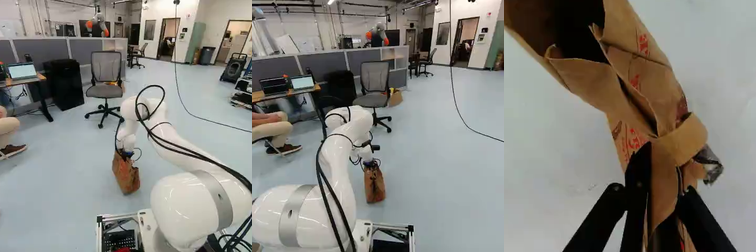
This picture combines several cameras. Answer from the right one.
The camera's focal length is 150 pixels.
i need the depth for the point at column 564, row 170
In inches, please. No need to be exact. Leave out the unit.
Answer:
18
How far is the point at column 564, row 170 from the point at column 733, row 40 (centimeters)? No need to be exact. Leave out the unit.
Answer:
56
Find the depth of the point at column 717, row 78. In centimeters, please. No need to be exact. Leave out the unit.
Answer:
35
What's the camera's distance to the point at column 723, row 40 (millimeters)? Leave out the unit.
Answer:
340
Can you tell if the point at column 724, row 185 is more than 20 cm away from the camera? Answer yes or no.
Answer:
Yes.
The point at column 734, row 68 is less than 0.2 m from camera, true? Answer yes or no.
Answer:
No.
